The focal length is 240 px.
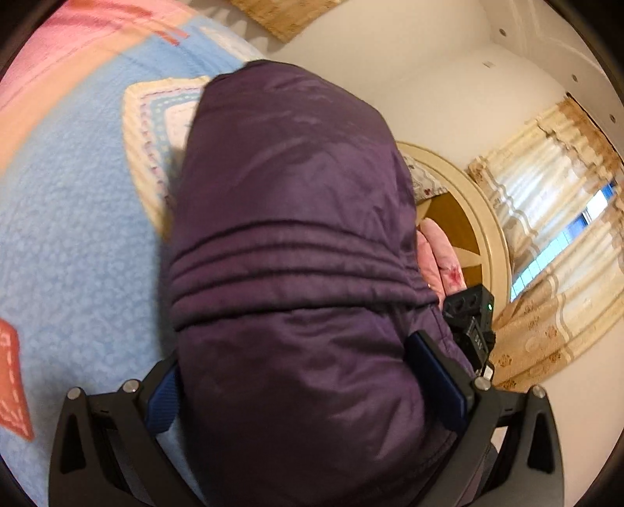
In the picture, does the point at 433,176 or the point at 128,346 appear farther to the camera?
the point at 433,176

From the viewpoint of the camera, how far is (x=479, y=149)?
112.4 cm

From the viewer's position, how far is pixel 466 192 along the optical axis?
1.150 meters

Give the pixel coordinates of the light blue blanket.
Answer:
(78, 242)

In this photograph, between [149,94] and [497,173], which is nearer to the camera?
[149,94]

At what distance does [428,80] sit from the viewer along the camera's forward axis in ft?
4.593

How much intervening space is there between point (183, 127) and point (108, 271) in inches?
5.92

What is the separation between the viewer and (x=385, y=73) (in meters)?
1.536

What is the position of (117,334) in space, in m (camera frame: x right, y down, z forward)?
(-0.081, 0.028, 0.078)

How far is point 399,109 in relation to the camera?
156.0 cm

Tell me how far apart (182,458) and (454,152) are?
1803 mm

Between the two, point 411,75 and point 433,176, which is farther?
point 411,75

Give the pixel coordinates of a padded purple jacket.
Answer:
(289, 218)

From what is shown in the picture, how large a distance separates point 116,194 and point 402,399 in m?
0.166

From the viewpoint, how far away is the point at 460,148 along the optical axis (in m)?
1.216

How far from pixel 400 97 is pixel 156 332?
7.508ft

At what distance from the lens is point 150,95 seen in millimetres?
141

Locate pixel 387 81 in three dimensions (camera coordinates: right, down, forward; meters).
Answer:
(0.759, -1.719, 1.607)

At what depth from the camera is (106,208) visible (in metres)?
0.090
